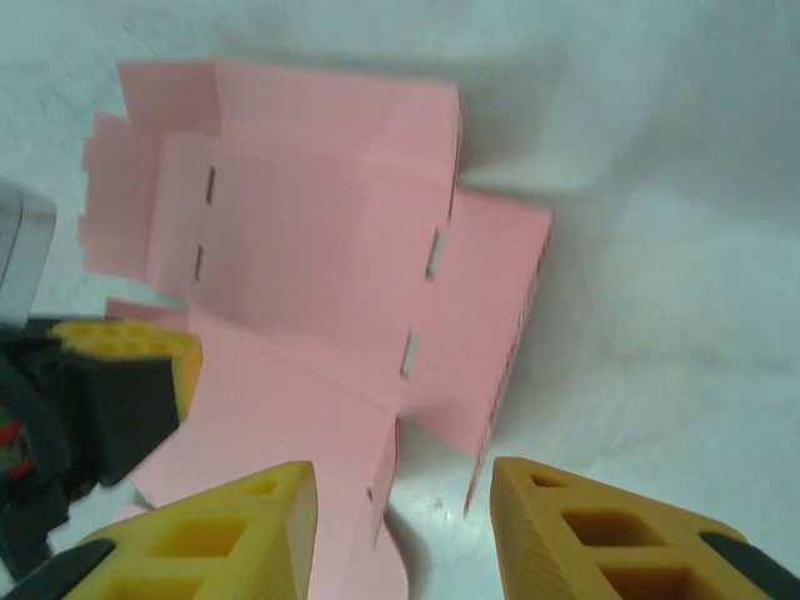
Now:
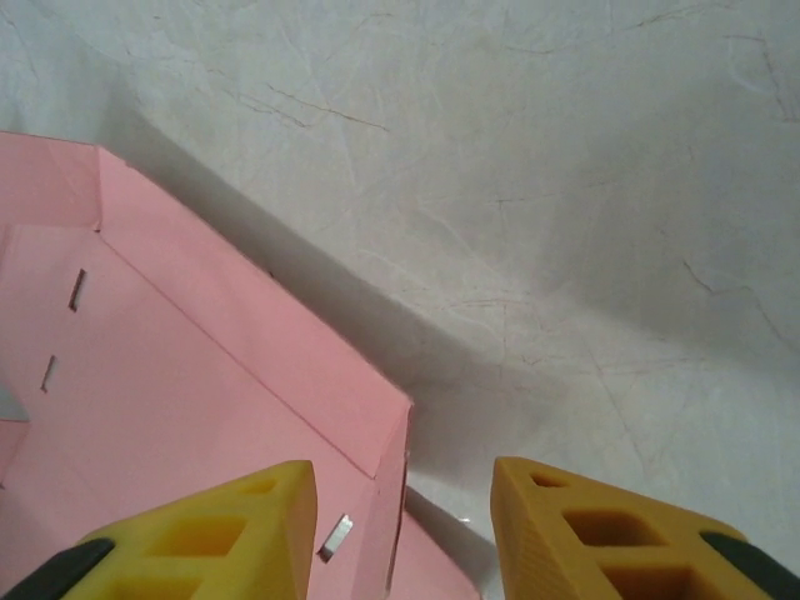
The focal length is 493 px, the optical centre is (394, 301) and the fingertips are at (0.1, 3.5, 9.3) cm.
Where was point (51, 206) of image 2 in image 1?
[188, 116]
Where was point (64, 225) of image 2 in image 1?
[196, 131]
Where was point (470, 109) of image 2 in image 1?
out of view
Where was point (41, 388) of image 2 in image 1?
[195, 276]
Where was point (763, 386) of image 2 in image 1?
out of view
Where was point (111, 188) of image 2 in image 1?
[225, 90]
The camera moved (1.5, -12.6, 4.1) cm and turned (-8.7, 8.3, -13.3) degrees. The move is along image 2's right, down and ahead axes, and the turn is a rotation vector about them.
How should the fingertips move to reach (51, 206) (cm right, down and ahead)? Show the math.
Same point in image 1: (188, 116)
Lens distortion: small
Corrected for the turn = (188, 116) rotated by (8.7, -8.3, 13.3) degrees = (144, -53)
Shift in y = -53 − 206 = -259 px
Pixels from centre = -53 − 301 = -354 px
Depth = (focal length × move down − pixels from centre × move ahead) ÷ shift = (493 × (-12.6) − (-354) × 4.1) ÷ (-259) = (-6211.8 − (-1451.4)) ÷ (-259) = -4760.4 ÷ (-259) = 18.4 cm
Right of the camera = (x − centre x) × depth ÷ focal length = (51 − 394) × 18.4 ÷ 493 = -12.8 cm
Down from the camera = (y − centre y) × depth ÷ focal length = (206 − 301) × 18.4 ÷ 493 = -3.5 cm
Offset = (right, down, depth) − fingertips = (-12.8, -3.5, 18.4) − (0.1, 3.5, 9.3) = (-12.9, -7.0, 9.1) cm
Between the fingers? no
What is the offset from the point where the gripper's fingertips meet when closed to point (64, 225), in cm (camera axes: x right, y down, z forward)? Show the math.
Same point in image 1: (196, 131)
Lens distortion: small
Corrected for the turn = (196, 131) rotated by (8.7, -8.3, 13.3) degrees = (150, -31)
Shift in y = -31 − 225 = -256 px
Pixels from centre = -31 − 301 = -332 px
Depth = (focal length × move down − pixels from centre × move ahead) ÷ shift = (493 × (-12.6) − (-332) × 4.1) ÷ (-256) = (-6211.8 − (-1361.2)) ÷ (-256) = -4850.6 ÷ (-256) = 18.9 cm
Right of the camera ≈ -12.8 cm
Down from the camera ≈ -3.0 cm
Offset = (right, down, depth) − fingertips = (-12.8, -3.0, 18.9) − (0.1, 3.5, 9.3) = (-12.9, -6.5, 9.6) cm
Between the fingers? no
